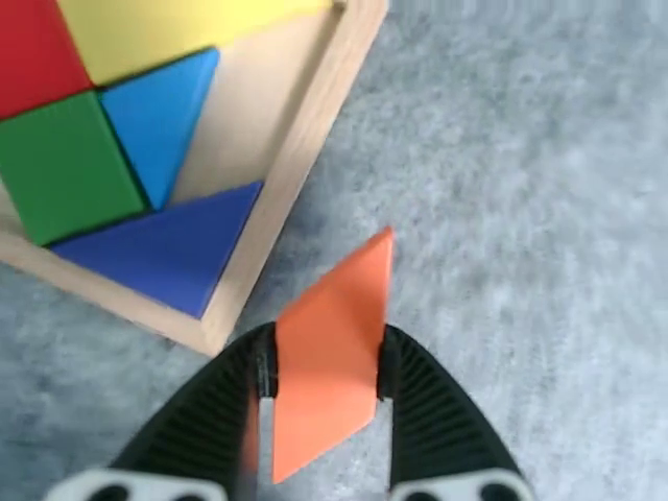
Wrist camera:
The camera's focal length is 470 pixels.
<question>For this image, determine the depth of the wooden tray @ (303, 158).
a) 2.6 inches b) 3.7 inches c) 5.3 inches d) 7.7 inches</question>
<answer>c</answer>
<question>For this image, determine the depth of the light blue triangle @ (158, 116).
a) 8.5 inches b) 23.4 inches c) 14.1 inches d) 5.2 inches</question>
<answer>d</answer>
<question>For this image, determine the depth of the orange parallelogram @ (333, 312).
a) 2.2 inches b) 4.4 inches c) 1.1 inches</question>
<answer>b</answer>
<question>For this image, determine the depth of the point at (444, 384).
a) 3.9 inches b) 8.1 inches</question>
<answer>a</answer>
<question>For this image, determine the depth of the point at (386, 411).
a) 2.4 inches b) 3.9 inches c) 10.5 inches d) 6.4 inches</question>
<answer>d</answer>
